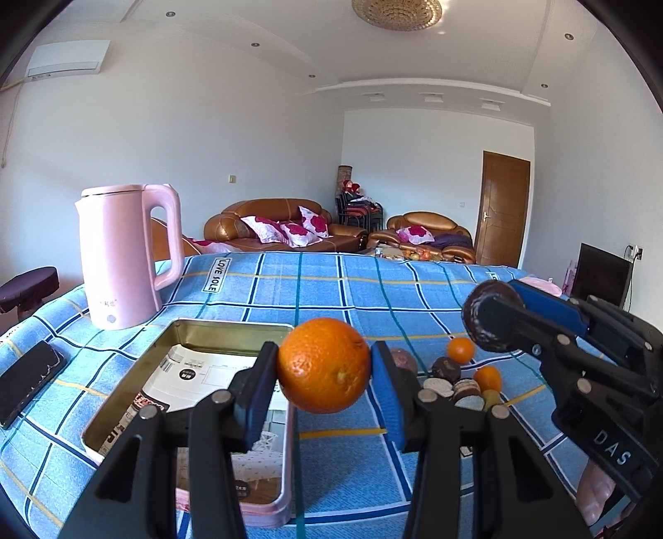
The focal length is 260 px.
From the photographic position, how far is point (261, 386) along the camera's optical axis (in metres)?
0.085

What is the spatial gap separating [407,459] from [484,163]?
179.96 inches

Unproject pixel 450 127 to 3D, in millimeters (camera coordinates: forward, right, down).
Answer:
(3335, 2147, -2664)

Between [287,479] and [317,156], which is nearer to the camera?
[287,479]

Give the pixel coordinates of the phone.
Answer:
[29, 381]

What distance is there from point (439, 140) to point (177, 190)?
398.1cm

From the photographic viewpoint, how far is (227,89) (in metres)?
2.055

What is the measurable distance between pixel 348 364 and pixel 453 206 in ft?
14.399

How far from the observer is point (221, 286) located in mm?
426

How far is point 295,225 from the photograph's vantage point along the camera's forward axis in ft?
9.121

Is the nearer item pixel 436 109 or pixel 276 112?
pixel 276 112

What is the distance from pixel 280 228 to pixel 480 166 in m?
3.431

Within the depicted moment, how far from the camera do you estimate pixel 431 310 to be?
42.6cm

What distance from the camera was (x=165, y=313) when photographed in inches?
14.00

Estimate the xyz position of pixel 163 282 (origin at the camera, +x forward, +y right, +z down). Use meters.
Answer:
(0.353, -0.263, -0.002)

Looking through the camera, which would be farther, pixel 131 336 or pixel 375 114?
pixel 375 114

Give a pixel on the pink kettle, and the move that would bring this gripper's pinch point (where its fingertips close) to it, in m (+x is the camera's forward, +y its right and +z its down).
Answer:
(124, 257), offset (0.153, -0.292, -0.073)

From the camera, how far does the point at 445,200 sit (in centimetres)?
373.4

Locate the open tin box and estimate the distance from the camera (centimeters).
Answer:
(232, 327), 27.0 centimeters

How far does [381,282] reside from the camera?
1.568ft

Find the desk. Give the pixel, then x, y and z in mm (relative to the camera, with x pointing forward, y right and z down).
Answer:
(331, 290), at (446, 13, 12)
